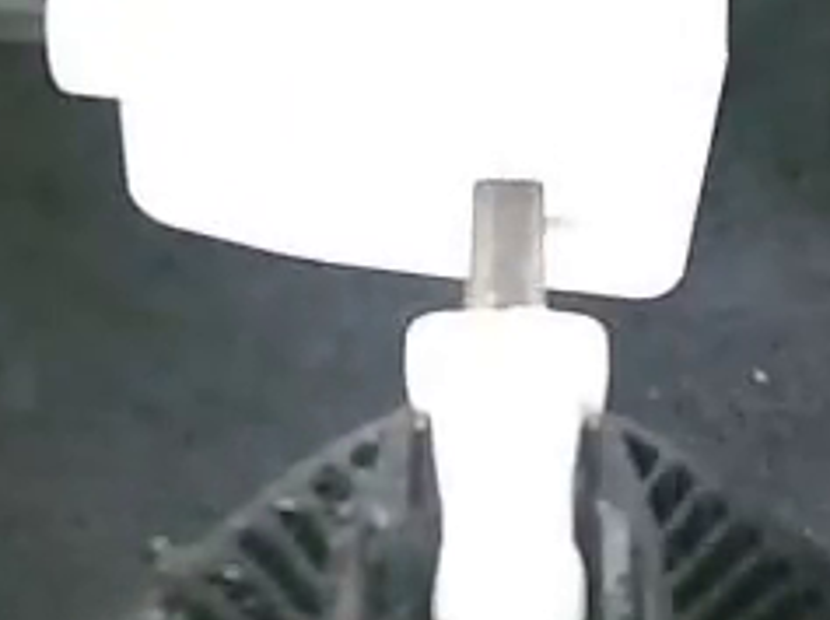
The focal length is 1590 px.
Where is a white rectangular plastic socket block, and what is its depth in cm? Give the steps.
Pixel: (323, 50)
Opposite edges: (51, 30), (712, 114)
Span in the image = √((712 − 51)² + (114 − 30)²) = 666 px
Actual span ≈ 5.7 cm
Depth = focal length × actual span / span in the image = 1590 × 5.7 / 666 = 13.6 cm
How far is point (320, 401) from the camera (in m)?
0.18
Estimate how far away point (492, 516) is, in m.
0.12
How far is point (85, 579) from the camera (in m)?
0.20
